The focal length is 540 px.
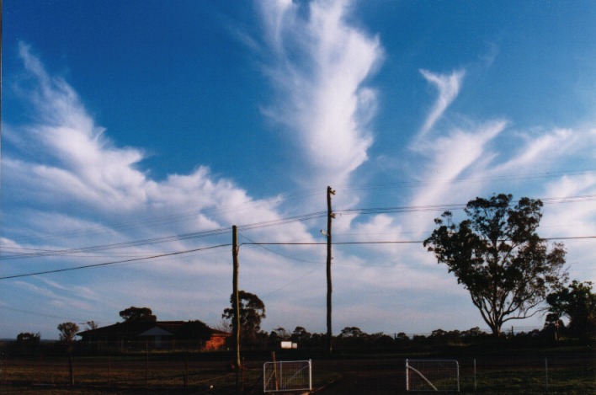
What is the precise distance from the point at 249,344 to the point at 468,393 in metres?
44.7

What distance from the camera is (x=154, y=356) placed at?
50.8m

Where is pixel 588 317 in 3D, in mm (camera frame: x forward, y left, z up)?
(43281, -23193, -9532)

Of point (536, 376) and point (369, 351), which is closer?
point (536, 376)

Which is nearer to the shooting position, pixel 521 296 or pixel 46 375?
pixel 46 375

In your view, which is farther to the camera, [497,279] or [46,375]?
[497,279]

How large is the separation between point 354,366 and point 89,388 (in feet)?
49.0

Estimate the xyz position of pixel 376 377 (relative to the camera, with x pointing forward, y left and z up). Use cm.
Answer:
(2625, -381, -871)

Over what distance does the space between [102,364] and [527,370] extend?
32.7 meters

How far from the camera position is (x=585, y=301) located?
44.6 metres

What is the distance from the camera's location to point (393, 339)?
53312 millimetres

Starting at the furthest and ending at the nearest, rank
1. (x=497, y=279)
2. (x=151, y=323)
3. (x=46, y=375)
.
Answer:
(x=151, y=323) → (x=497, y=279) → (x=46, y=375)

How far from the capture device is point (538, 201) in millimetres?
47250

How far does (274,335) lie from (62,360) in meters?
24.9

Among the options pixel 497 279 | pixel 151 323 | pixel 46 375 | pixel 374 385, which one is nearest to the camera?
pixel 374 385

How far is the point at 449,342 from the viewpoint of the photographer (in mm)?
49156

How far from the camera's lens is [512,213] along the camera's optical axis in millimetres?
47125

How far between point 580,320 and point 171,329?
50.1 metres

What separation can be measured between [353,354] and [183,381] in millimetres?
18763

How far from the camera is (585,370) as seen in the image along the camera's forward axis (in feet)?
81.8

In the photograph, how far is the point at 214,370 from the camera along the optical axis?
32062 millimetres

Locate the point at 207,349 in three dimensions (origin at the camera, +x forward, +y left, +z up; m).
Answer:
(55.78, 9.30, -15.66)

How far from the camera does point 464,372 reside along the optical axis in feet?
87.3
